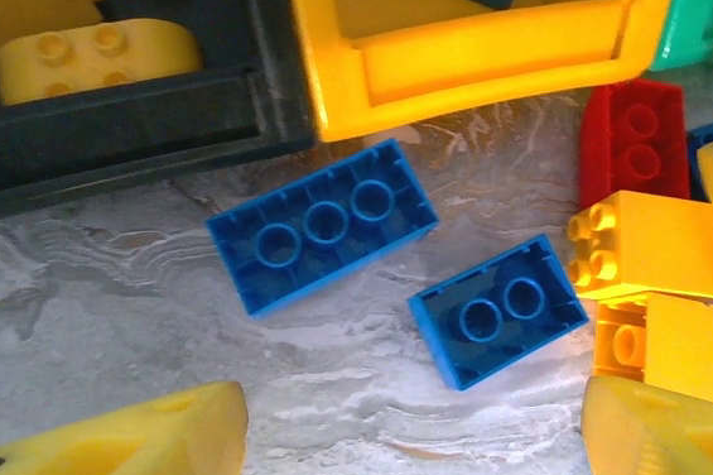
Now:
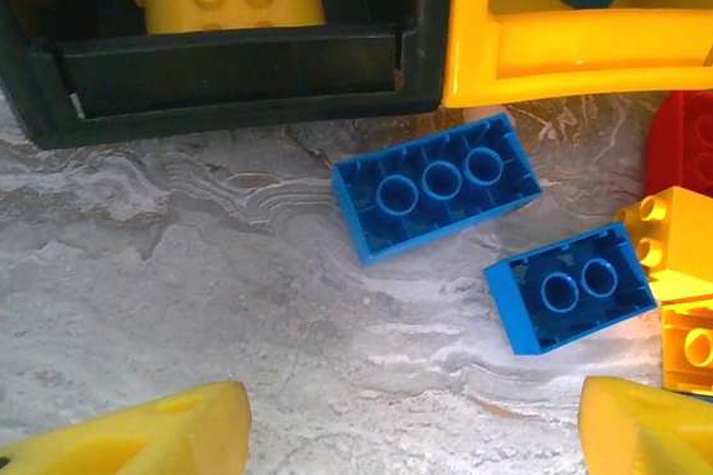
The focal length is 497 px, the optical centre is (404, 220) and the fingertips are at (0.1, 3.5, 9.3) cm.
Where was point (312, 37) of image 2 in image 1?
[156, 91]
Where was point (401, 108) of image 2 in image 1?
[272, 150]
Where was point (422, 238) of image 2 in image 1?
[313, 285]
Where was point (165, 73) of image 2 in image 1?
out of view
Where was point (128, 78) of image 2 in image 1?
out of view
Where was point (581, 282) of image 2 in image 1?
[504, 305]
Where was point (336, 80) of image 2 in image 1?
[194, 131]
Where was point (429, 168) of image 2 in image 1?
[311, 211]
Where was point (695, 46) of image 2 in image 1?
[598, 38]
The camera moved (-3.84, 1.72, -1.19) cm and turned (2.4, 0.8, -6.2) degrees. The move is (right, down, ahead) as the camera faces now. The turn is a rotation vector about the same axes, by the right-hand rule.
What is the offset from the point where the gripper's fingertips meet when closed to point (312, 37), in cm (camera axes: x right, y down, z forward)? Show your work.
Same point in image 1: (156, 91)
Lens distortion: small
With the camera's turn undone = (156, 91) rotated by (-2.4, -0.8, 6.2) degrees = (164, 86)
Parallax in x = 164 − 312 = -148 px
Pixels from centre = 164 − 404 = -240 px
Depth = (focal length × move right − pixels from centre × move ahead) / parallax = (497 × (-3.84) − (-240) × (-1.19)) / (-148) = (-1908.48 − 285.6) / (-148) = -2194.08 / (-148) = 14.8 cm
Right of the camera = (x − centre x) × depth / focal length = (312 − 404) × 14.8 / 497 = -2.7 cm
Down from the camera = (y − centre y) × depth / focal length = (37 − 220) × 14.8 / 497 = -5.4 cm
Offset = (right, down, depth) − fingertips = (-2.7, -5.4, 14.8) − (0.1, 3.5, 9.3) = (-2.8, -8.9, 5.5) cm
Would the fingertips close on that exact spot? no
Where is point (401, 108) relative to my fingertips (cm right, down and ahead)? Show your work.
Same point in image 1: (272, 150)
Lens distortion: small
With the camera's turn undone = (272, 150) rotated by (-2.4, -0.8, 6.2) degrees = (273, 157)
Parallax in x = 273 − 401 = -128 px
Pixels from centre = 273 − 404 = -131 px
Depth = (focal length × move right − pixels from centre × move ahead) / parallax = (497 × (-3.84) − (-131) × (-1.19)) / (-128) = (-1908.48 − 155.89) / (-128) = -2064.37 / (-128) = 16.1 cm
Right of the camera = (x − centre x) × depth / focal length = (401 − 404) × 16.1 / 497 = -0.1 cm
Down from the camera = (y − centre y) × depth / focal length = (108 − 220) × 16.1 / 497 = -3.6 cm
Offset = (right, down, depth) − fingertips = (-0.1, -3.6, 16.1) − (0.1, 3.5, 9.3) = (-0.2, -7.1, 6.8) cm
Would the fingertips close on that exact spot? no
